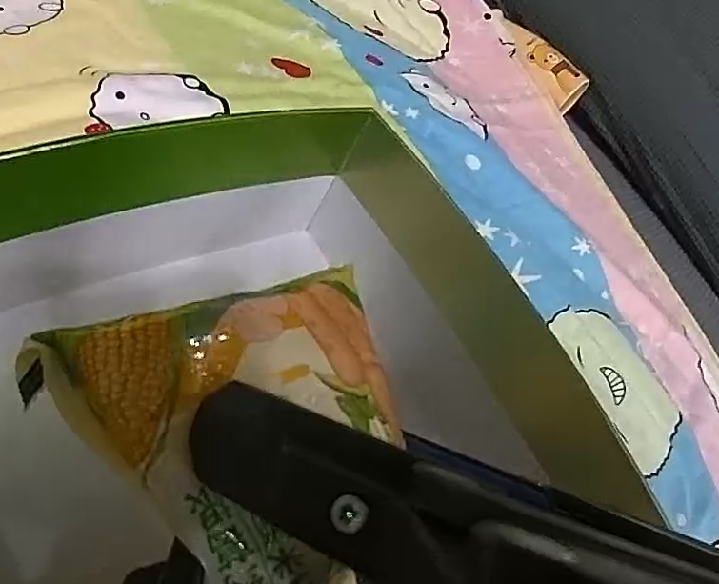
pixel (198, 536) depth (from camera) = 9 centimetres.
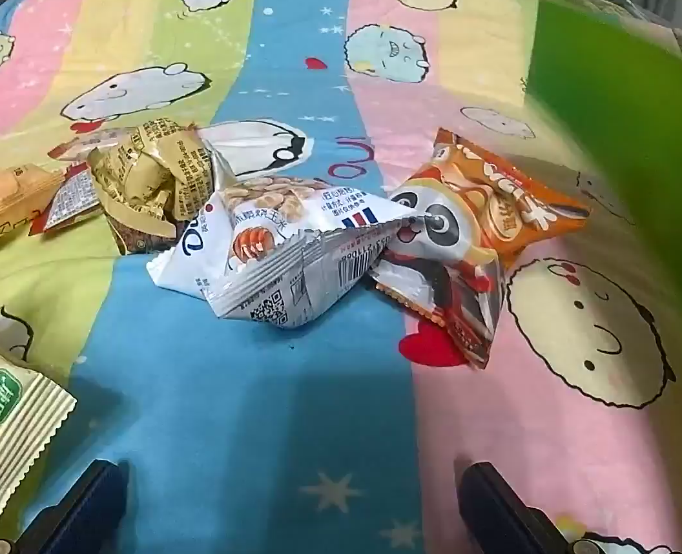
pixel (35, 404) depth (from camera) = 7 centimetres.
